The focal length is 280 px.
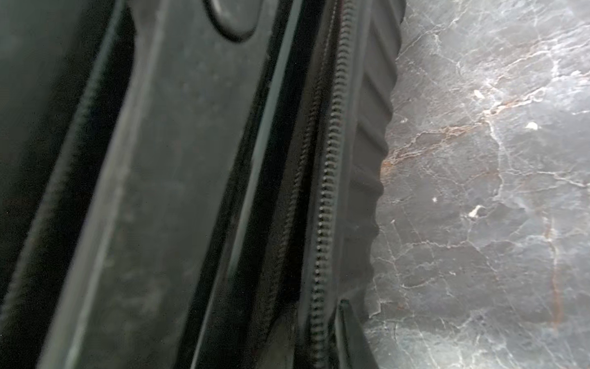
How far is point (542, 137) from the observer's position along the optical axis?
12.2 cm

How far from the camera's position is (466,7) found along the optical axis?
0.153m

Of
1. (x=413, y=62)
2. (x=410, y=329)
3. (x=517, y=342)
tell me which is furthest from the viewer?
(x=413, y=62)

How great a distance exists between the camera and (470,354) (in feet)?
0.418

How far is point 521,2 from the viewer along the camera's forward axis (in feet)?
0.446

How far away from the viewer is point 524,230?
121 millimetres

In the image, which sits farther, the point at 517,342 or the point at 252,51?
the point at 517,342

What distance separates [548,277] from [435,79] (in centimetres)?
11.0

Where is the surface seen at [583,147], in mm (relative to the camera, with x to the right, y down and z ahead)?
(130, -16, 113)

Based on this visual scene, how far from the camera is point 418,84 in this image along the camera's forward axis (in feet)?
0.538

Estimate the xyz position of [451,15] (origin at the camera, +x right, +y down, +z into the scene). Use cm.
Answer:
(9.8, -9.8, 15.8)

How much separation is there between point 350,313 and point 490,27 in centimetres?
16.5

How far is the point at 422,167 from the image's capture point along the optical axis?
0.505ft

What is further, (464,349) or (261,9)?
(464,349)

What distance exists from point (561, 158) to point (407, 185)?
0.233 ft

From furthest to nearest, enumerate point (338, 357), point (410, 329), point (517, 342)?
point (410, 329) → point (517, 342) → point (338, 357)

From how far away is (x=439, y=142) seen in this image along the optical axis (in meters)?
0.150

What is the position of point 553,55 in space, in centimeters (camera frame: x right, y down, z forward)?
(13.0, -6.0, 12.4)

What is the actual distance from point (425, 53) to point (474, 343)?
0.500 feet

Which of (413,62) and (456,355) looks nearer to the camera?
(456,355)

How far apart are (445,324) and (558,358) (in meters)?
0.043

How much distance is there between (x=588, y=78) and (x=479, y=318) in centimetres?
11.7

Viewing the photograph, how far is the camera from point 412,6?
17.5 cm
